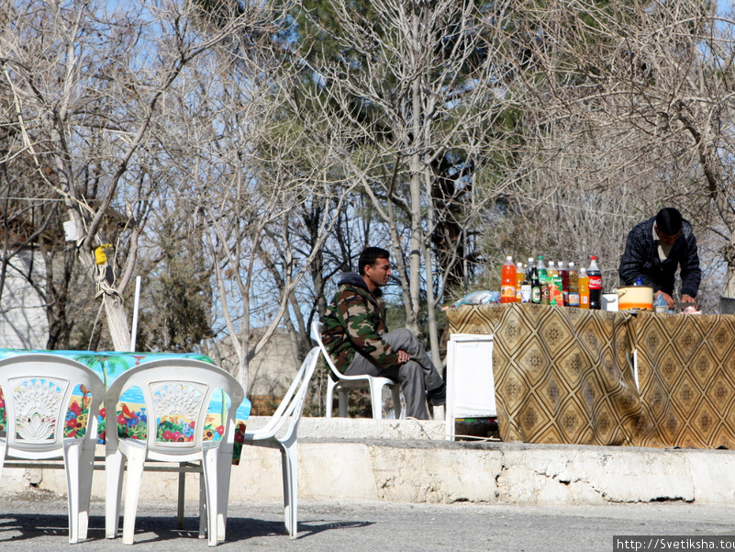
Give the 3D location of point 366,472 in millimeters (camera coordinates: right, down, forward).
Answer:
(-6, 1315, 11641)

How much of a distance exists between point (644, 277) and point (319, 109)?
1724 cm

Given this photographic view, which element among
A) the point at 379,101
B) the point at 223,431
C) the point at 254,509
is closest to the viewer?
the point at 223,431

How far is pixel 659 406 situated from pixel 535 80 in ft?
50.1

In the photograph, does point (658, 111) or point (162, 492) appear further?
point (658, 111)

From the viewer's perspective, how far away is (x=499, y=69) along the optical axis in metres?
27.9

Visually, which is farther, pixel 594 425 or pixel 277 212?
pixel 277 212

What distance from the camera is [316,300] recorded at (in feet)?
124

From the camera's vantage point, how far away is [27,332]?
1741 inches

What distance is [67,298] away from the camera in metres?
37.0

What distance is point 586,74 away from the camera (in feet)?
55.6

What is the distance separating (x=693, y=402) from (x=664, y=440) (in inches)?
18.4

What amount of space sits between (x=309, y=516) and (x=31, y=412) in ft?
9.92

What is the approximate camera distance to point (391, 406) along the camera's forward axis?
104ft

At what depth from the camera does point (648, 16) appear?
1701cm

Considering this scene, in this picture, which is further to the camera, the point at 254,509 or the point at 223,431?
the point at 254,509

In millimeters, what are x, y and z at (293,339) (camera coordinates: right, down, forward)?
(-1635, 1393, 38264)

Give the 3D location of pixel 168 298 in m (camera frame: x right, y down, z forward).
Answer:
(-3.70, 0.41, 32.37)

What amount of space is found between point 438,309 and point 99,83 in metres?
9.03

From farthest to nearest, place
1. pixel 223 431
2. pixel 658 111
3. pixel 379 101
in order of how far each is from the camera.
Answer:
1. pixel 379 101
2. pixel 658 111
3. pixel 223 431

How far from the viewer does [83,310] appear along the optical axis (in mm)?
36578

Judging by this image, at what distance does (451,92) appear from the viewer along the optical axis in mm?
30911

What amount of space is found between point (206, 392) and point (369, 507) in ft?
11.7
